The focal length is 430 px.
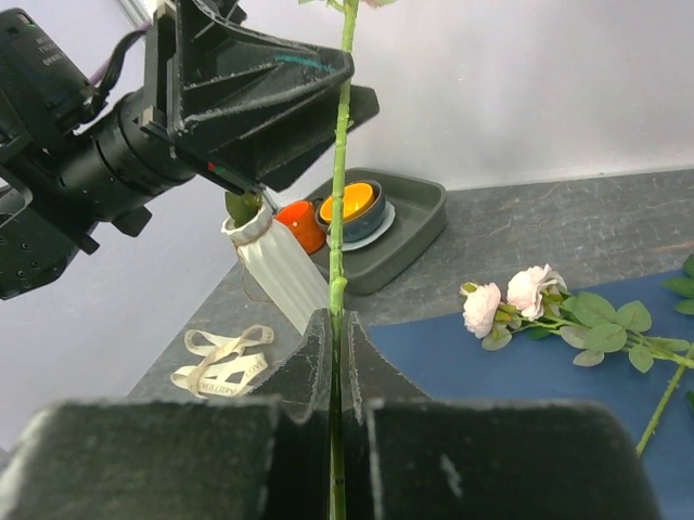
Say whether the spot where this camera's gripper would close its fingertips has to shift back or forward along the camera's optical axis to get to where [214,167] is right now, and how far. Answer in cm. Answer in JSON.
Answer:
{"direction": "forward", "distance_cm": 6.9}

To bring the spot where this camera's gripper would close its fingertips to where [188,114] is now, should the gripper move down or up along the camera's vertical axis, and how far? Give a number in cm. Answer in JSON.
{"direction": "up", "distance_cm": 8.8}

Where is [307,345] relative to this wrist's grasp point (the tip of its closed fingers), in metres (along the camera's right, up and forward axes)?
(-0.008, -0.001, -0.039)

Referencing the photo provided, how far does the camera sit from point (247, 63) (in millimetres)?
202

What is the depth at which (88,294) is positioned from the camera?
2.714 ft

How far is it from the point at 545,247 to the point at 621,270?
0.347 ft

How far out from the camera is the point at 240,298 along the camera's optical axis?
2.921 ft

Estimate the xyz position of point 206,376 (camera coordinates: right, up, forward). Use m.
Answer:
(-0.244, -0.203, 0.743)

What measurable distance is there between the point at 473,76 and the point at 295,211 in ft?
1.35

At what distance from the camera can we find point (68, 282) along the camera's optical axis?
2.626 ft

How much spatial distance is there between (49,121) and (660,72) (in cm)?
69.0

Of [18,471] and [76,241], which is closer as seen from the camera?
[18,471]

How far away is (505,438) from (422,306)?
61.6 centimetres

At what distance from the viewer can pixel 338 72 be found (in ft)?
0.58

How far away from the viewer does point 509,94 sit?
670mm

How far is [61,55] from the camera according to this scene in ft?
0.79

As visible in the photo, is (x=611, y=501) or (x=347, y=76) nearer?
(x=611, y=501)

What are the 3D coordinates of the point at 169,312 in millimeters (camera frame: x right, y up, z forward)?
(-397, -117, 956)

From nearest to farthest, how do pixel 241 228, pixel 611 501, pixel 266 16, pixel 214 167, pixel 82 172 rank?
pixel 611 501 < pixel 214 167 < pixel 82 172 < pixel 241 228 < pixel 266 16

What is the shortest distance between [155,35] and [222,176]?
0.08 metres

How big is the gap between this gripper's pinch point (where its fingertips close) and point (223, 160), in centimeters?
11.3

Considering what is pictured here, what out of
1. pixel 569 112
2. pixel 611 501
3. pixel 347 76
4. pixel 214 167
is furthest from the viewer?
pixel 569 112

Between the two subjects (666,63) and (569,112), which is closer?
(666,63)

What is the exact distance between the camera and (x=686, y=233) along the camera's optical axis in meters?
0.52

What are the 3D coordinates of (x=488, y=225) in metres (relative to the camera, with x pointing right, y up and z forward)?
(0.237, 0.058, 0.701)

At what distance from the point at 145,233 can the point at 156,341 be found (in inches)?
9.46

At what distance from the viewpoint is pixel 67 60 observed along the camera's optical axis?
24.3 centimetres
